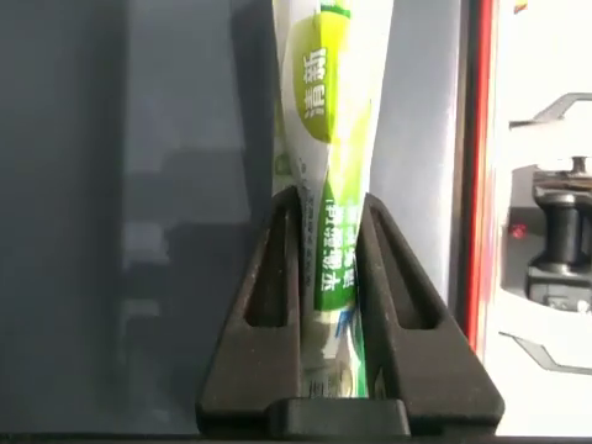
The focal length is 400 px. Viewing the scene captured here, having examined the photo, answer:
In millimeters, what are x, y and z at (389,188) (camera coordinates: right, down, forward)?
(40, -15, 174)

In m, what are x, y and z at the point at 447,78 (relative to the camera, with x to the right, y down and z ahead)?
(0.065, -0.062, 0.174)

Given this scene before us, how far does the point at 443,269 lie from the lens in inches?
6.85

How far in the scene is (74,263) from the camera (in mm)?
171

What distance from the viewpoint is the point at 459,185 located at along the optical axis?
175 millimetres

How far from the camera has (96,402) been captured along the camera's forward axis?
172 mm

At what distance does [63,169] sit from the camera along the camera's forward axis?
16.7 centimetres

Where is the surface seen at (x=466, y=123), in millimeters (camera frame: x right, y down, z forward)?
(74, -42, 174)

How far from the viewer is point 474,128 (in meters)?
0.172

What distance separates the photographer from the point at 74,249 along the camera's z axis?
0.171 metres

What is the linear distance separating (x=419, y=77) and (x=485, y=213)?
2.53 inches

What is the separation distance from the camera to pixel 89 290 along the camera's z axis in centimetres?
17.2

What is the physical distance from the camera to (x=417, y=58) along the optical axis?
173mm

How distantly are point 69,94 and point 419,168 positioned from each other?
5.95 inches
